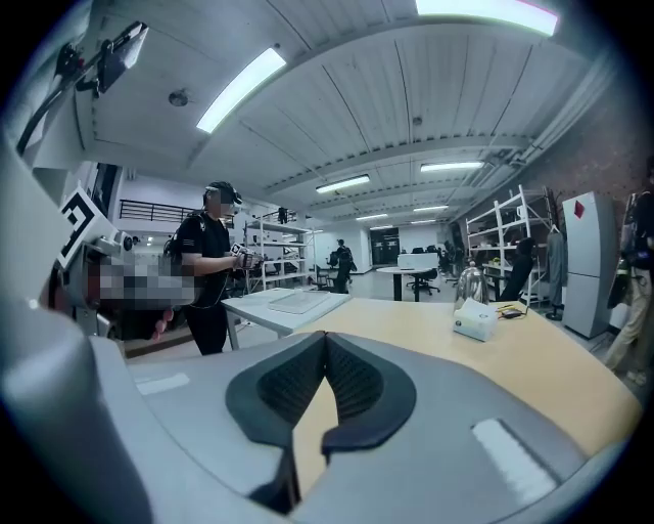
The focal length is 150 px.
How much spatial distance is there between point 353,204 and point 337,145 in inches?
100.43

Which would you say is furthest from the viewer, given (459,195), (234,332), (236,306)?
(459,195)

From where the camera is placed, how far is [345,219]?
205.20 inches

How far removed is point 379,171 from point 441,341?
11.714 ft

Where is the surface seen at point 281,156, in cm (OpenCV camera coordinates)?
(-82.1, -179.3, 243.5)

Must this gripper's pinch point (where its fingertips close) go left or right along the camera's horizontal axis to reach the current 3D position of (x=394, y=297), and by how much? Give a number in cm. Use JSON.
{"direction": "right", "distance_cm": 121.7}

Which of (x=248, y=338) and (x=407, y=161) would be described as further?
(x=407, y=161)

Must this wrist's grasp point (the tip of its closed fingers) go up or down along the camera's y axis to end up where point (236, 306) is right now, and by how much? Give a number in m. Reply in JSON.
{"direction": "down", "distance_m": 0.274}

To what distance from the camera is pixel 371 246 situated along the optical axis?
5574mm

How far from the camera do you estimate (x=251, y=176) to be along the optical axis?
2.963 meters

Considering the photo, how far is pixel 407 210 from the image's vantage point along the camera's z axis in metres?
4.744

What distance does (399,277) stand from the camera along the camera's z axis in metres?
2.575

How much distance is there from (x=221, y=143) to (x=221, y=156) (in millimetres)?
350

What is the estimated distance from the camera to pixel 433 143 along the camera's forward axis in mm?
1909

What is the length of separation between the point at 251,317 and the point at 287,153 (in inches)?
104.72

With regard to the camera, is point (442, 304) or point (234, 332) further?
point (234, 332)

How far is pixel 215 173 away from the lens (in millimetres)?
2551

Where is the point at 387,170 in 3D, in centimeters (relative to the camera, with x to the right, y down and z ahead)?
(134.2, -189.8, 304.9)

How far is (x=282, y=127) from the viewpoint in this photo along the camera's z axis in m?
1.758

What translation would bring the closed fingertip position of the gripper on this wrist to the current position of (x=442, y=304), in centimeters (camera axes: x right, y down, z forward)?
(62.7, 20.7, 58.9)

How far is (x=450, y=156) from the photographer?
7.397 ft

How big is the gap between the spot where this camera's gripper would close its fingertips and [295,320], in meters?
0.640

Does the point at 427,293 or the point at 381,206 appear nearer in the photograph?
the point at 427,293

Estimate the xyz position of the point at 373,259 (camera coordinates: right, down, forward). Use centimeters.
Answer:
(171.5, 12.8, 559.2)

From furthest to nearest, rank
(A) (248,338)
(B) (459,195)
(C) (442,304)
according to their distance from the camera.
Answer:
(B) (459,195) → (A) (248,338) → (C) (442,304)

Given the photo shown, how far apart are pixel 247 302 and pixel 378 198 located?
438.2 centimetres

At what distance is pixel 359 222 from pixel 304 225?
1.888m
